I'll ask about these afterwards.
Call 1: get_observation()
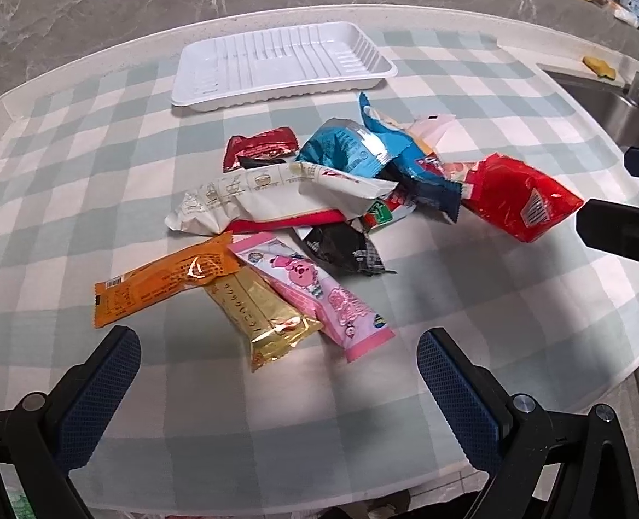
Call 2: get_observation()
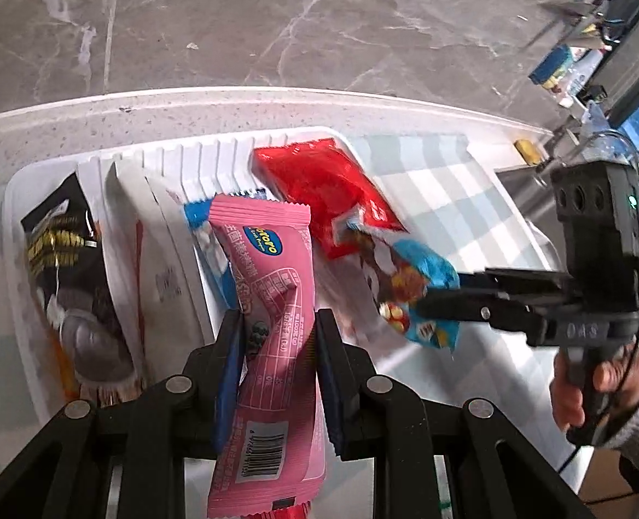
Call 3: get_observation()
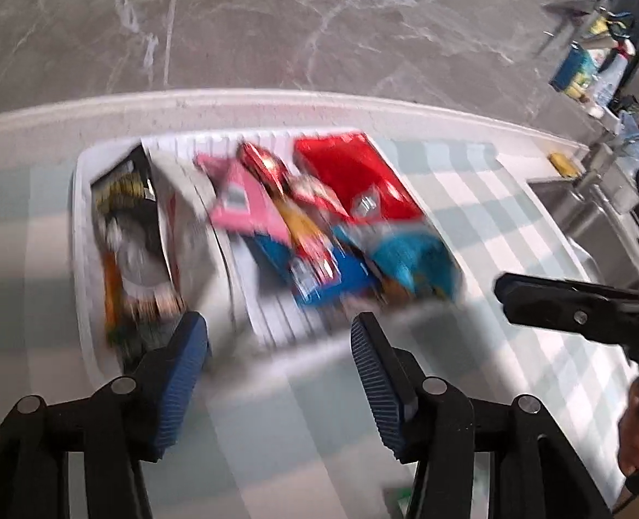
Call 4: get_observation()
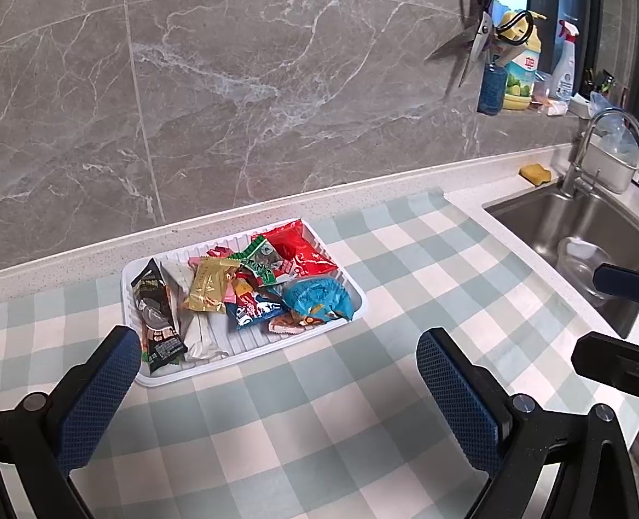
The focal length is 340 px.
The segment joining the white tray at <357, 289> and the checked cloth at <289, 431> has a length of 0.217 m.
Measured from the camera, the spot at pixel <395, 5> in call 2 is 0.242 m away.
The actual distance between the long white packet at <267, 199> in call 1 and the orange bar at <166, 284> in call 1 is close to 0.118 m.
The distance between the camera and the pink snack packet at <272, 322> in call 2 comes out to 0.117 m.
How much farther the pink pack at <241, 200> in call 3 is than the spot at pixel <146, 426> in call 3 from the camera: 0.175 m.
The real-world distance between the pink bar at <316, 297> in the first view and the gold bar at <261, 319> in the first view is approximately 0.047 m.
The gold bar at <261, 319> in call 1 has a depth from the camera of 0.256 m.
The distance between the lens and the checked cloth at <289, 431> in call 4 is 0.344 m.
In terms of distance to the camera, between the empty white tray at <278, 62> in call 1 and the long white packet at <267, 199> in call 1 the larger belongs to the empty white tray.
